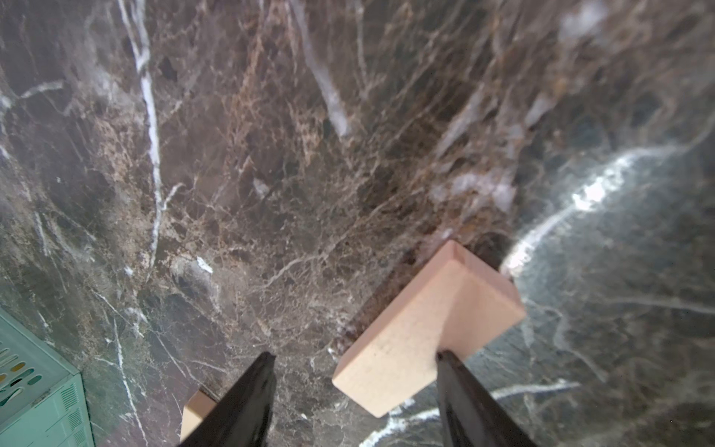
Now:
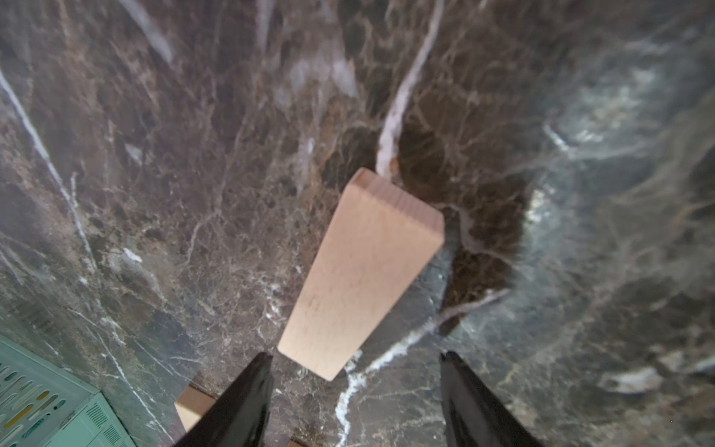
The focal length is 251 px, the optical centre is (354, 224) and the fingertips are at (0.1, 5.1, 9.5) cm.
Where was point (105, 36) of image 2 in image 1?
[285, 98]
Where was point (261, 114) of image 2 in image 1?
[411, 198]
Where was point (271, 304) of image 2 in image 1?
[339, 341]
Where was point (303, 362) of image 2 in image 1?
[355, 397]
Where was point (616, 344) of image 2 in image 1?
[658, 446]
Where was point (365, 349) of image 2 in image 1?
[419, 400]
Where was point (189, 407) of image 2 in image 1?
[196, 412]
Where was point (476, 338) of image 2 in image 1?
[534, 414]
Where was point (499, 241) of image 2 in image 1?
[587, 346]
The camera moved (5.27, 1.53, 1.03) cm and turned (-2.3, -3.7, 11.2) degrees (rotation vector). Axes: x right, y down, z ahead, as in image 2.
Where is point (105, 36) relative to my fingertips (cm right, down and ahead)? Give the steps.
Same point in image 1: (285, 98)
Lens distortion: small
Corrected for the turn = (285, 98) rotated by (2.3, 3.7, -11.2) degrees = (277, 102)
Disparity in x = 277 - 105 = 172 px
Pixels from centre = 277 - 354 = -77 px
Depth = (focal length * move right - pixels from centre * move ahead) / disparity = (251 * 5.27 - (-77) * 1.03) / 172 = (1322.77 - (-79.31)) / 172 = 1402.08 / 172 = 8.2 cm
Right of the camera ~ -8.2 cm
Down from the camera ~ -5.7 cm
Offset = (right, down, depth) - fingertips = (-8.2, -5.7, 8.2) - (0.1, 5.1, 9.5) = (-8.3, -10.8, -1.3) cm
Between the fingers? no
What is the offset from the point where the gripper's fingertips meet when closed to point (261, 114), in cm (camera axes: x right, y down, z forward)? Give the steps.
Same point in image 1: (411, 198)
Lens distortion: small
Corrected for the turn = (411, 198) rotated by (2.3, 3.7, -11.2) degrees = (421, 175)
Disparity in x = 421 - 261 = 160 px
Pixels from centre = 421 - 354 = 67 px
Depth = (focal length * move right - pixels from centre * move ahead) / disparity = (251 * 5.27 - 67 * 1.03) / 160 = (1322.77 - 69.01) / 160 = 1253.76 / 160 = 7.8 cm
Right of the camera ~ -2.9 cm
Down from the camera ~ -3.2 cm
Offset = (right, down, depth) - fingertips = (-2.9, -3.2, 7.8) - (0.1, 5.1, 9.5) = (-3.0, -8.3, -1.7) cm
Between the fingers? no
